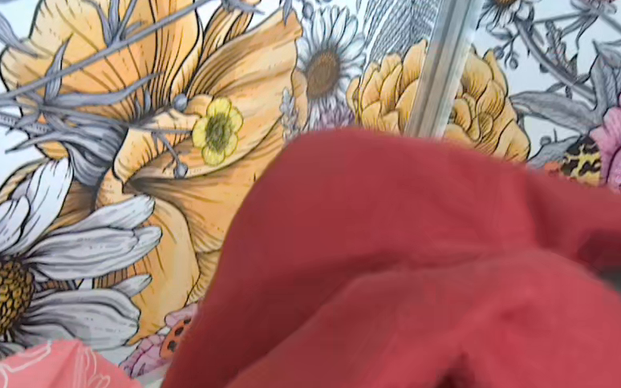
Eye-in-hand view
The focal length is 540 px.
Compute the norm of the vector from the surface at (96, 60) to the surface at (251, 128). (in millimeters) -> about 177mm
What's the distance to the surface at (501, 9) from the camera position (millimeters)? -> about 681mm
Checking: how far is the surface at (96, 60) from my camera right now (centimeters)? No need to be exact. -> about 43cm
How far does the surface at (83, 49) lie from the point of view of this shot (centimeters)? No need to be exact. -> about 42cm
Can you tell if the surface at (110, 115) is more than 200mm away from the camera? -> yep
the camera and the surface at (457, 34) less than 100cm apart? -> yep
